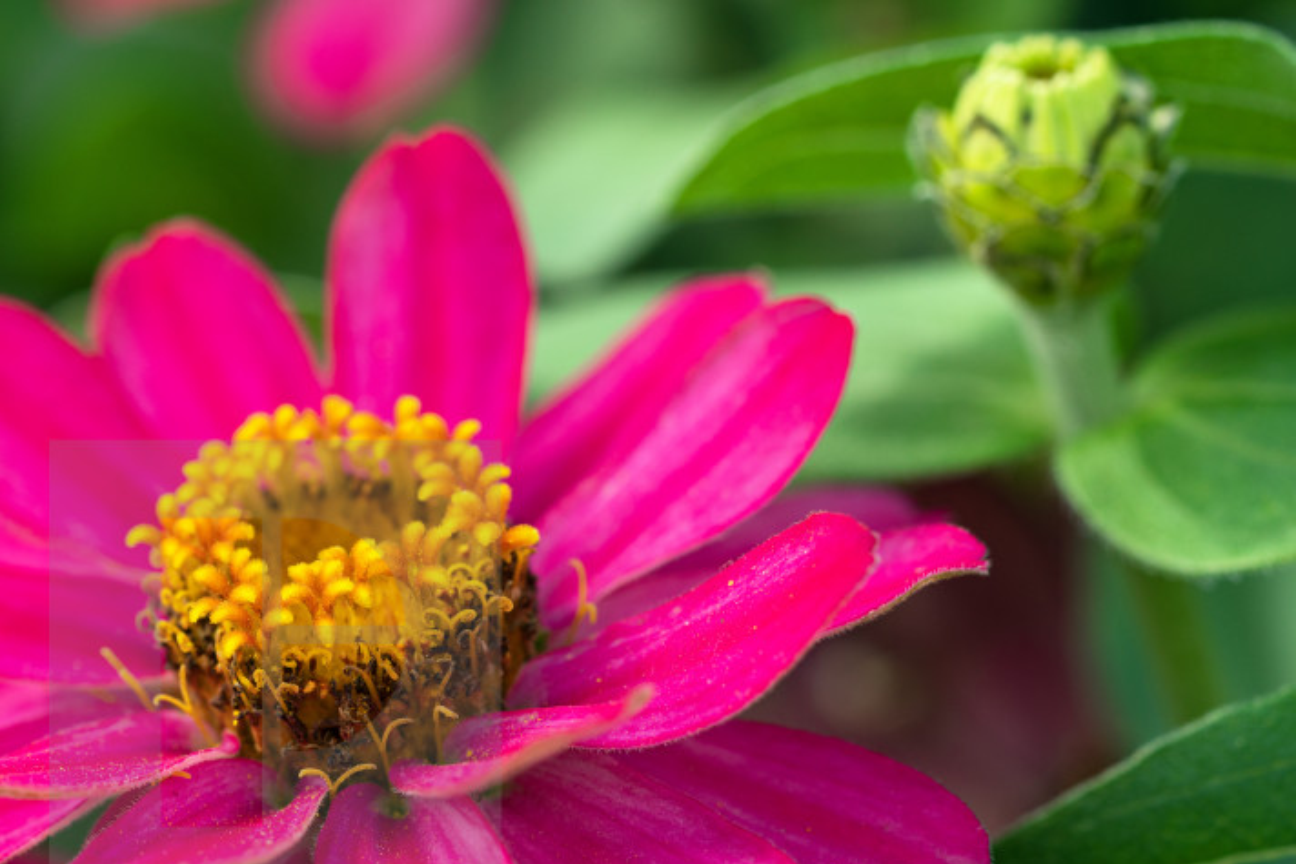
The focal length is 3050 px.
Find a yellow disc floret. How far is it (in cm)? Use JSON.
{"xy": [341, 581], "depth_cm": 14.8}
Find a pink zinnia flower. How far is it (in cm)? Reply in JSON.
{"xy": [374, 663], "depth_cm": 14.5}
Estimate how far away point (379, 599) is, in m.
0.148
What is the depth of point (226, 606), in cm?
14.8
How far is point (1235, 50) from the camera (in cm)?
15.1
